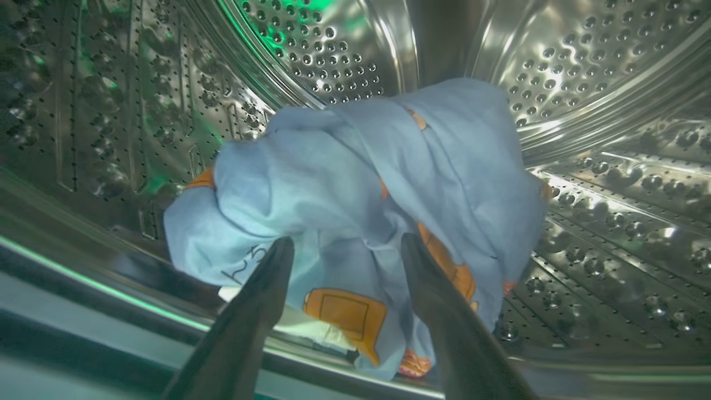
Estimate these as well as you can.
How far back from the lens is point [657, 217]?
186 millimetres.
